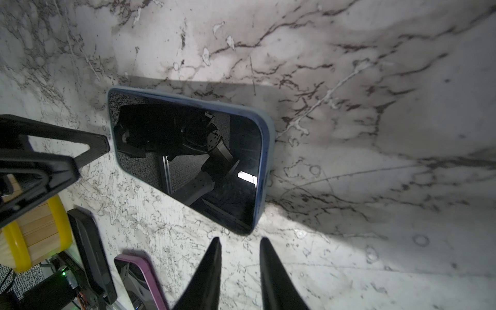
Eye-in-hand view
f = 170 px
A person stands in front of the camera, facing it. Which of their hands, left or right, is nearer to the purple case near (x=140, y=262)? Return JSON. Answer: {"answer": "right"}
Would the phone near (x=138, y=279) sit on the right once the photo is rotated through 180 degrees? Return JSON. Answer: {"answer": "yes"}
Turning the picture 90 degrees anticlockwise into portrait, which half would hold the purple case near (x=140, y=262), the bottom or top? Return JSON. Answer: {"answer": "bottom"}
